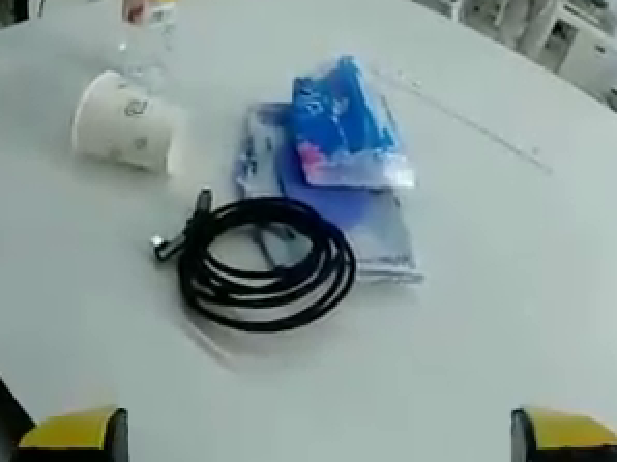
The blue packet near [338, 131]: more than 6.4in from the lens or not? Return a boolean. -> True
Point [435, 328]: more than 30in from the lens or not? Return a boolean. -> False
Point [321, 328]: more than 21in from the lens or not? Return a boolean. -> False
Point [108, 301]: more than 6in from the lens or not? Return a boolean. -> True
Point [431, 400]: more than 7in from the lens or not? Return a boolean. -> True
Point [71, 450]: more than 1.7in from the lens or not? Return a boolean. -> True
